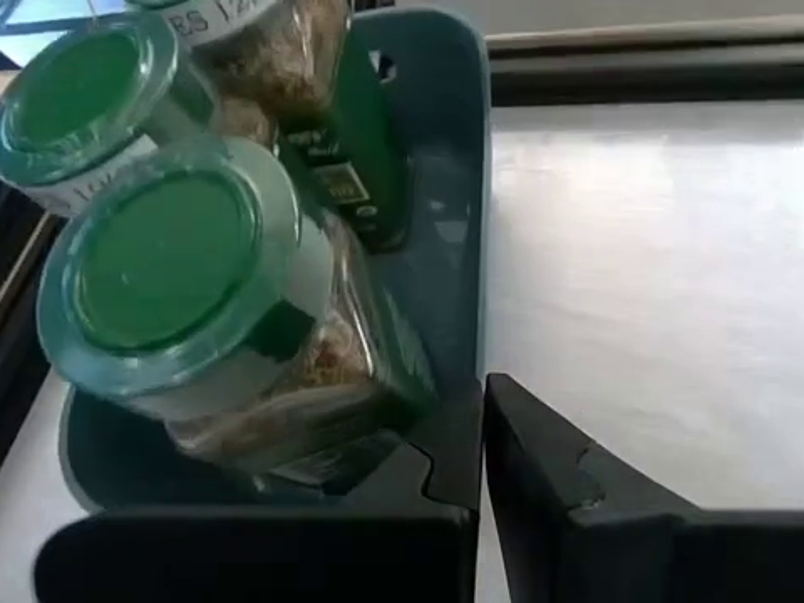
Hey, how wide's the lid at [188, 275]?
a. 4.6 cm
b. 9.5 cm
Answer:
a
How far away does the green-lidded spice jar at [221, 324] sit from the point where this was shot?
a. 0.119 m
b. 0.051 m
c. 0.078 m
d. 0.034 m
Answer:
c
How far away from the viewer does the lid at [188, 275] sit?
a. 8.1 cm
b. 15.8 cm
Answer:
a
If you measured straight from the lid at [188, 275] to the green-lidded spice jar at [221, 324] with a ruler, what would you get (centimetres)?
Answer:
1.0 cm.
